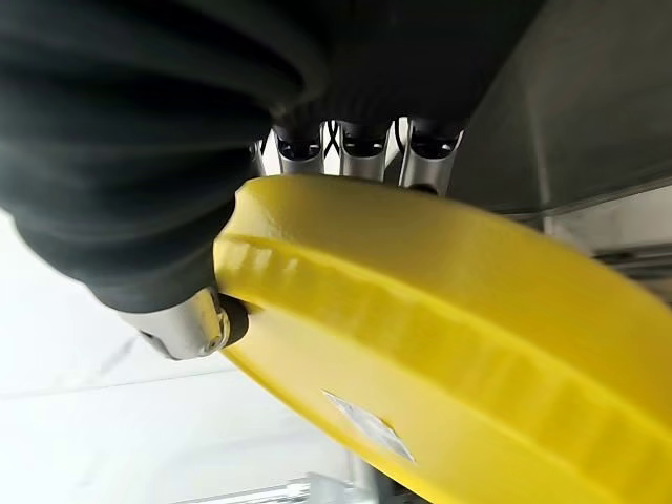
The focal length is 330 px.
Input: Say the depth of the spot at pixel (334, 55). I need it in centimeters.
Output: about 6.2 cm
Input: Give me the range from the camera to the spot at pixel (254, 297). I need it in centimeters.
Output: about 9.4 cm
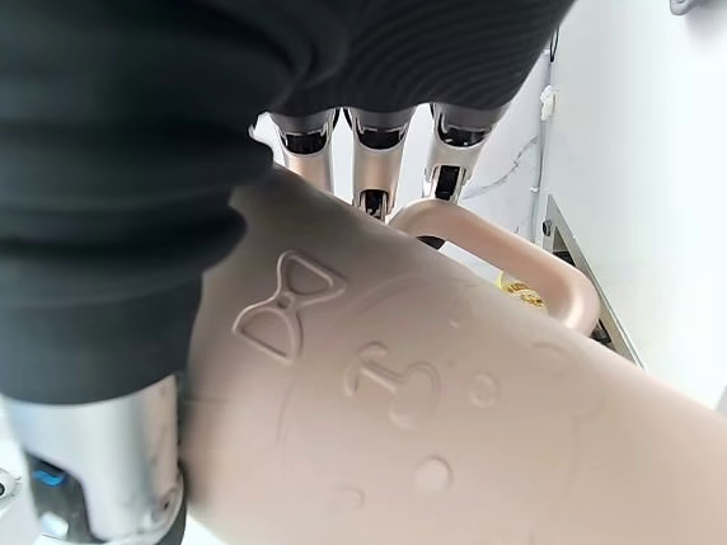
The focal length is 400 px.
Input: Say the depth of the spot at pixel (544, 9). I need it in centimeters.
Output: about 6.8 cm
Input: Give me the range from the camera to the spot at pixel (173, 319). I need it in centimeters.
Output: about 6.0 cm
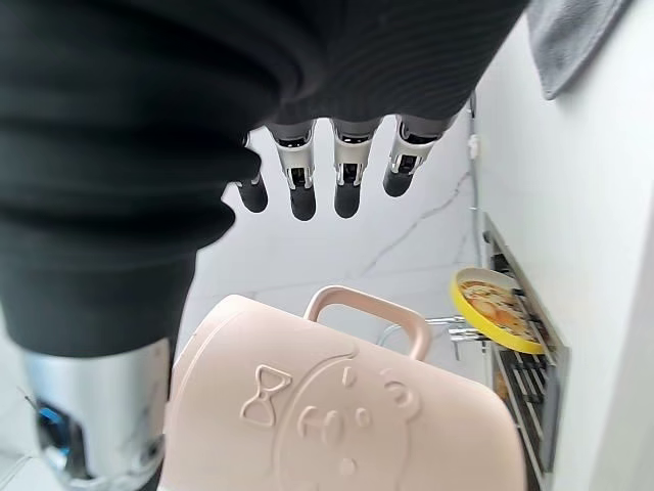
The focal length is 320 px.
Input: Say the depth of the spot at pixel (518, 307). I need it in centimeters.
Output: about 57.3 cm
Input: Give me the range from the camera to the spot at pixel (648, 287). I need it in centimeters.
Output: about 24.7 cm
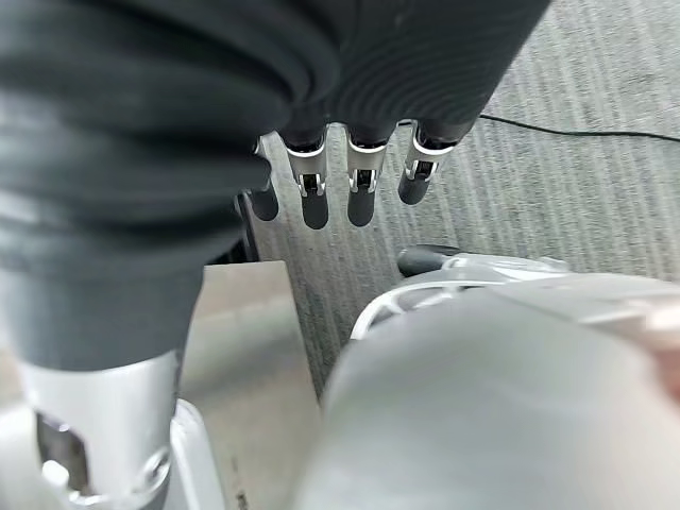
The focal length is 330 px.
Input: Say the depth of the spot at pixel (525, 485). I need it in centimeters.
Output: about 10.3 cm
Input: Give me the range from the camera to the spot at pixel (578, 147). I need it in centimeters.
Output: about 53.3 cm
